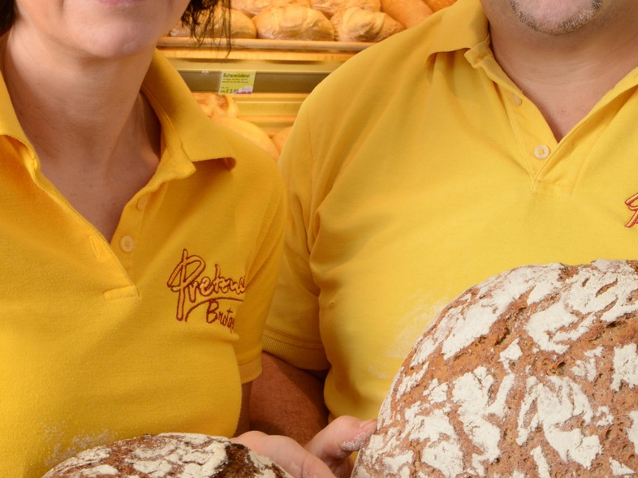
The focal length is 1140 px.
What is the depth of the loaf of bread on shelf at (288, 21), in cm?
308.8
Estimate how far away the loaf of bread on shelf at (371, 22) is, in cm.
315.8
